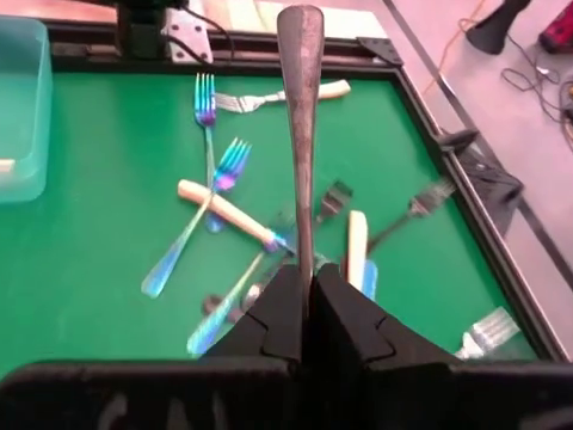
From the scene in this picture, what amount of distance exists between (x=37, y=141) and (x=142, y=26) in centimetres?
19.1

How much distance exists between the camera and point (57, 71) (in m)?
0.438

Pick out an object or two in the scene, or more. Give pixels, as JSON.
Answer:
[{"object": "dark grey fork", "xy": [300, 133]}]

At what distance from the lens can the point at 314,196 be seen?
1.523 ft

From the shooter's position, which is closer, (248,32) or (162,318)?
(162,318)

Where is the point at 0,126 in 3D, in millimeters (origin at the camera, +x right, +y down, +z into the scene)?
(-290, -90, 374)

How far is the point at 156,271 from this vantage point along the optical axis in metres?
0.352

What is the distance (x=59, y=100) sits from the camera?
1.371 feet

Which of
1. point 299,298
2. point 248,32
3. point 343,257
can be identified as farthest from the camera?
point 248,32

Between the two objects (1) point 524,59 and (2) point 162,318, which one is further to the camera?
(1) point 524,59

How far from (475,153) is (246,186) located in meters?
0.776

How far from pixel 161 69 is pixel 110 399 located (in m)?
0.509

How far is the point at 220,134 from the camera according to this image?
460 mm

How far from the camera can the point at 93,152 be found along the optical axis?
396 millimetres

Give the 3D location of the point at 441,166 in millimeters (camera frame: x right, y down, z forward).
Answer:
(214, -67, 548)

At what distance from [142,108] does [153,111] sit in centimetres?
1.3

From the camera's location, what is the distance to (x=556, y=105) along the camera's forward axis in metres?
2.403

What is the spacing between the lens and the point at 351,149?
20.61 inches
